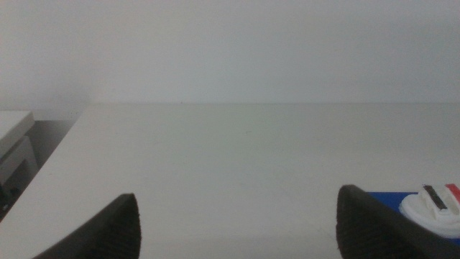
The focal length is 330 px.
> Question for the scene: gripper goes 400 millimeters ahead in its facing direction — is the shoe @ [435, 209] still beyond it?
No.
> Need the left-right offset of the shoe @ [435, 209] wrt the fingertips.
Right by 8.7 inches.
